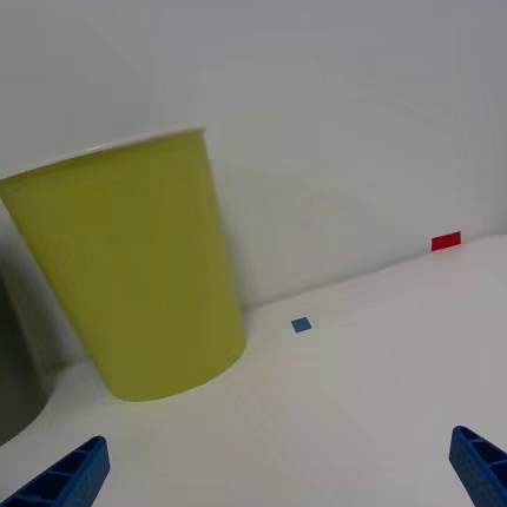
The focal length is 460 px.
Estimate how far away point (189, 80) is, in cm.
51.1
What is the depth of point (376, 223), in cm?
62.0
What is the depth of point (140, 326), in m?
0.418
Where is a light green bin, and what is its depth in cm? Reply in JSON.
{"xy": [133, 263], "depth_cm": 39.6}
